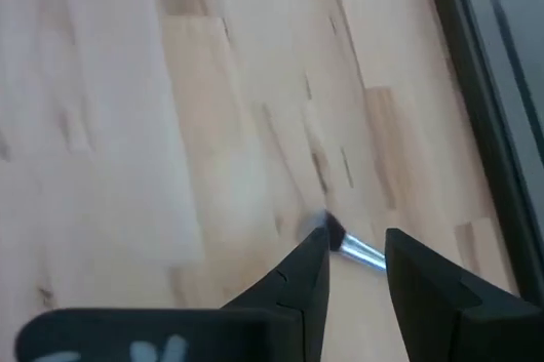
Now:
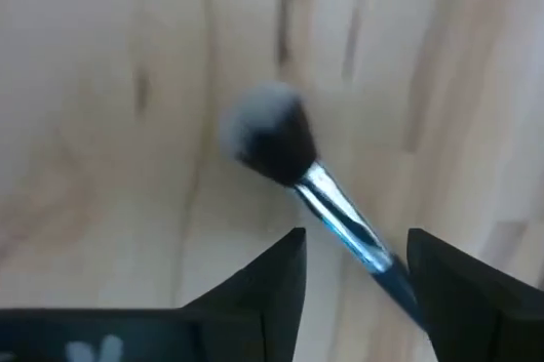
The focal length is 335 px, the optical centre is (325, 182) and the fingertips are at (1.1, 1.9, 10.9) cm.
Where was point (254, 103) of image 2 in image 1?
[319, 215]
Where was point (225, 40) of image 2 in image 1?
[302, 190]
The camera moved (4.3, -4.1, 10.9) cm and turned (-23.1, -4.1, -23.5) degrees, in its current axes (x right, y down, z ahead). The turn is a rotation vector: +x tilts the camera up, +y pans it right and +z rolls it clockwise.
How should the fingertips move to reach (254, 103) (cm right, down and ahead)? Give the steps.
Match in image 1: (319, 215)
Lens distortion: small
Corrected for the turn = (319, 215) rotated by (23.1, 4.1, 23.5) degrees = (358, 80)
Parallax in x = 358 − 254 = 104 px
Pixels from centre = 358 − 325 = 33 px
Depth = (focal length × move right − pixels from centre × move ahead) ÷ parallax = (335 × 4.3 − 33 × 10.9) ÷ 104 = (1440.5 − 359.7) ÷ 104 = 1080.8 ÷ 104 = 10.4 cm
Right of the camera = (x − centre x) × depth ÷ focal length = (254 − 325) × 10.4 ÷ 335 = -2.2 cm
Down from the camera = (y − centre y) × depth ÷ focal length = (103 − 182) × 10.4 ÷ 335 = -2.5 cm
From the fingertips = (right, down, depth) − fingertips = (-2.2, -2.5, 10.4) − (1.1, 1.9, 10.9) = (-3.3, -4.4, -0.5) cm
Is that point where the fingertips would close? no
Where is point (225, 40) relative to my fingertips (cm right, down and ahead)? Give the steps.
Match in image 1: (302, 190)
Lens distortion: small
Corrected for the turn = (302, 190) rotated by (23.1, 4.1, 23.5) degrees = (353, 47)
Parallax in x = 353 − 225 = 128 px
Pixels from centre = 353 − 325 = 28 px
Depth = (focal length × move right − pixels from centre × move ahead) ÷ parallax = (335 × 4.3 − 28 × 10.9) ÷ 128 = (1440.5 − 305.2) ÷ 128 = 1135.3 ÷ 128 = 8.9 cm
Right of the camera = (x − centre x) × depth ÷ focal length = (225 − 325) × 8.9 ÷ 335 = -2.7 cm
Down from the camera = (y − centre y) × depth ÷ focal length = (40 − 182) × 8.9 ÷ 335 = -3.8 cm
From the fingertips = (right, down, depth) − fingertips = (-2.7, -3.8, 8.9) − (1.1, 1.9, 10.9) = (-3.8, -5.7, -2.0) cm
Is that point where the fingertips would close? no
